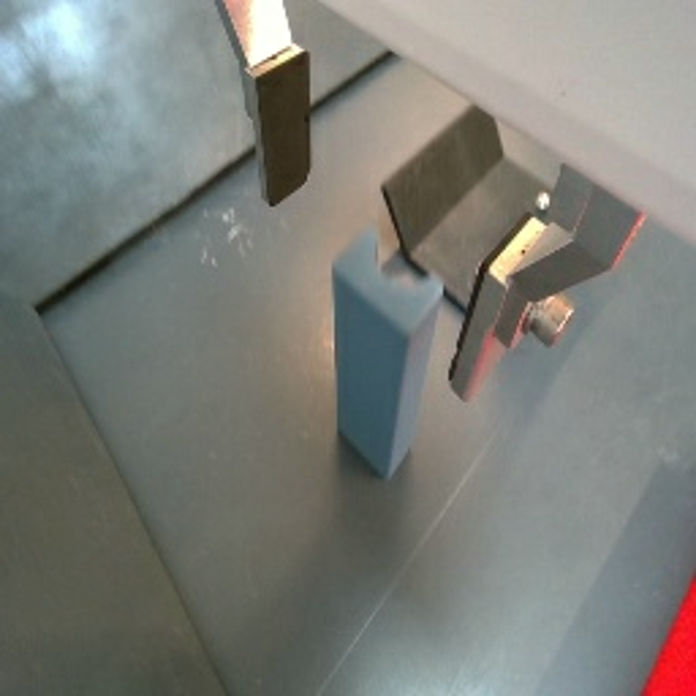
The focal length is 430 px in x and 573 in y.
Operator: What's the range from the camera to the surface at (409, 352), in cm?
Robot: The depth is 15.9 centimetres.
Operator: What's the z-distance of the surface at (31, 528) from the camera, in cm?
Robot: It's roughly 17.8 centimetres from the lens.
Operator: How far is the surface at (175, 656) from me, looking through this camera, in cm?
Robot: The surface at (175, 656) sits about 18.0 centimetres away.
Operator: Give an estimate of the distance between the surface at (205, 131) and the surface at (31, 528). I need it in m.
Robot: Roughly 0.238 metres in a straight line.
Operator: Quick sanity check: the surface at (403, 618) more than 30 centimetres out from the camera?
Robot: no
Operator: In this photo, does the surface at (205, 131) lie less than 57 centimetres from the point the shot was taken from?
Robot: yes
